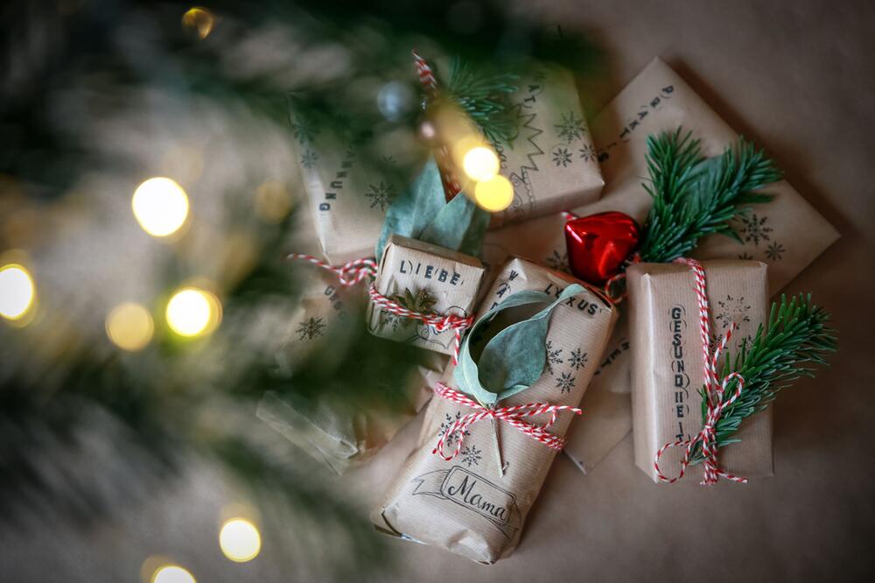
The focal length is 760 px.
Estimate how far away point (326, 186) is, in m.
0.52
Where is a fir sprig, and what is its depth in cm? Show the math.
Position in the image: (773, 361)
Endpoints: (692, 459), (818, 306)
Apparent span = sqrt((818 - 692)**2 + (459 - 306)**2) = 198 px
True span ~ 12.5 cm
Depth = focal length * true span / apparent span = 760 * 12.5 / 198 = 48.0 cm
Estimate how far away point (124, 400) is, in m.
0.27
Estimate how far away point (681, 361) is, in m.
0.50
